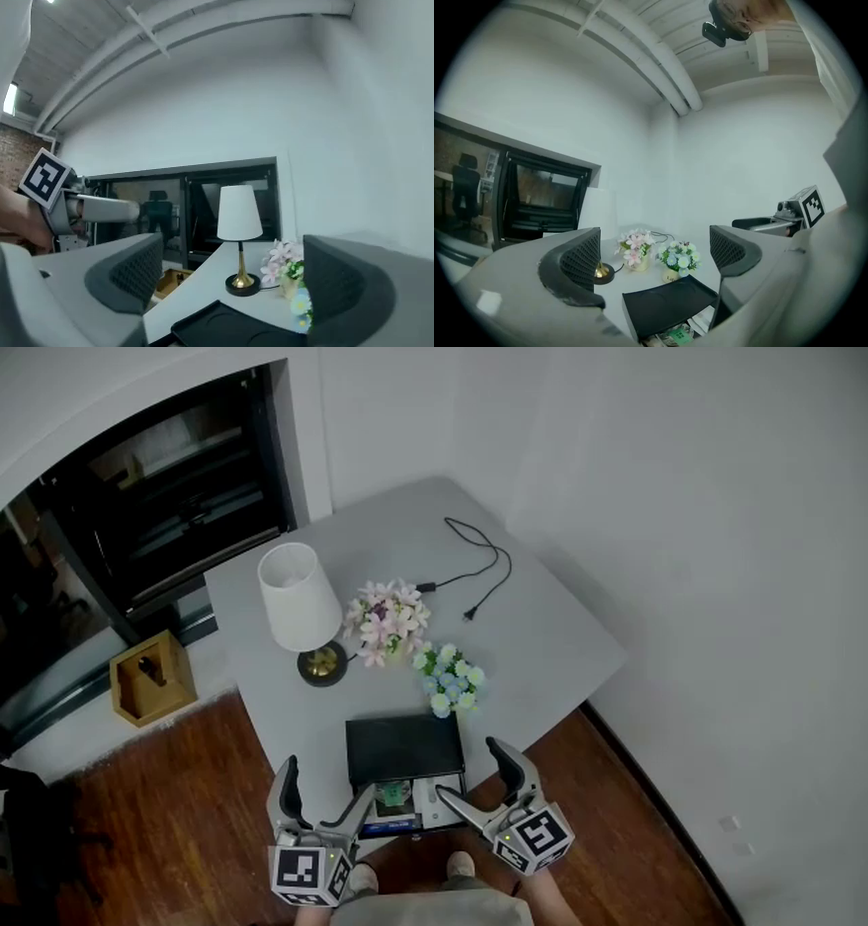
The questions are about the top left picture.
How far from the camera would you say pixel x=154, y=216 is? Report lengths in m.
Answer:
1.792 m
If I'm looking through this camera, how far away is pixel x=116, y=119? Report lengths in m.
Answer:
1.746 m
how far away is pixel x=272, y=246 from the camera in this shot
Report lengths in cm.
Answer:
85.3 cm
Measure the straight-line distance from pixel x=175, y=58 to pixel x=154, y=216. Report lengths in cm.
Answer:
188.3 cm
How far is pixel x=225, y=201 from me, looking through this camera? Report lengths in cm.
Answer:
48.3 cm
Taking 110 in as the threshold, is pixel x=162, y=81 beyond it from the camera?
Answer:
no
